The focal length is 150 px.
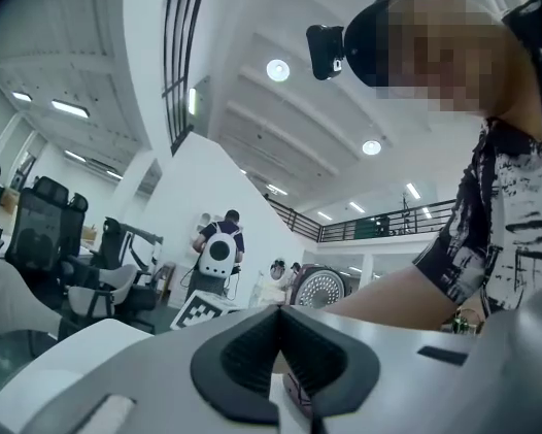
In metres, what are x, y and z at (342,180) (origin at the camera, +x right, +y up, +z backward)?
(3.335, 1.728, -6.850)

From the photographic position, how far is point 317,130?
5528 mm

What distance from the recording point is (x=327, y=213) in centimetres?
909.1

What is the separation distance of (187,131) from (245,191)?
7.499ft

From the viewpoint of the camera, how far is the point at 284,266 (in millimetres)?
3996

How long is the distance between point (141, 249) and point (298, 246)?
3678mm

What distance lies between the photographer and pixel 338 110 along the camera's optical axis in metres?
4.54

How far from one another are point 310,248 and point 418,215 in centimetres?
417.6

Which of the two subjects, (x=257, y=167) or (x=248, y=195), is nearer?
(x=248, y=195)

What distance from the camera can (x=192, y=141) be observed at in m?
3.58

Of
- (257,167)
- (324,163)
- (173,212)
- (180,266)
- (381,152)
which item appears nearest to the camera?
(180,266)

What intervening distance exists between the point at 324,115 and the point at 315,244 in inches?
201.25

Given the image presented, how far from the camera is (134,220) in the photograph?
4.45 m

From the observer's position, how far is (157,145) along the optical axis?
7.694ft

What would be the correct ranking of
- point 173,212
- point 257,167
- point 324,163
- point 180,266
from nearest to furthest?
point 180,266 < point 173,212 < point 324,163 < point 257,167

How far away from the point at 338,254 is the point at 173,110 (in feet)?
21.08

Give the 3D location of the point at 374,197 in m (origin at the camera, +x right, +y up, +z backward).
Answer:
(4.667, 0.949, -6.260)

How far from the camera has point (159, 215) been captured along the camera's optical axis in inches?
113.01

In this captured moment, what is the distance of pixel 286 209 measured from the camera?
21.316ft

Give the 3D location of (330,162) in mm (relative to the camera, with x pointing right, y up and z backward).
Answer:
(2717, 2561, -6791)

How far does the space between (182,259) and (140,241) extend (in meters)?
1.26

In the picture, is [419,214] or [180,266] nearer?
[180,266]

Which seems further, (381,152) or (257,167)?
(257,167)
